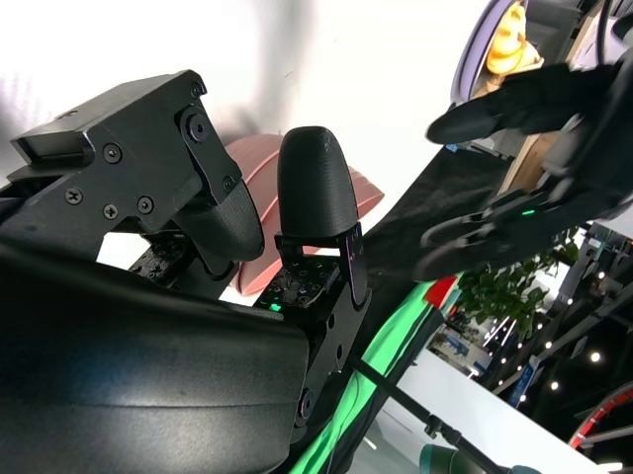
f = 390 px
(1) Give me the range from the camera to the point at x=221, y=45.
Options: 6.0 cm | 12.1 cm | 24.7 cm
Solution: 24.7 cm
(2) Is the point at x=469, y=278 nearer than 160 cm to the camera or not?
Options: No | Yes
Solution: No
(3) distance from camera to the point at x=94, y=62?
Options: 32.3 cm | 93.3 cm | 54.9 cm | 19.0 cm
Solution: 19.0 cm
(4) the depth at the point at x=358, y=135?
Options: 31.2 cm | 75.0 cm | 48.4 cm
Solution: 48.4 cm
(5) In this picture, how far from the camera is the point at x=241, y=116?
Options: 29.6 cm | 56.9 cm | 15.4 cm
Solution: 29.6 cm
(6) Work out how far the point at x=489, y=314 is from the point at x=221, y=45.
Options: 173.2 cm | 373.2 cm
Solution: 373.2 cm
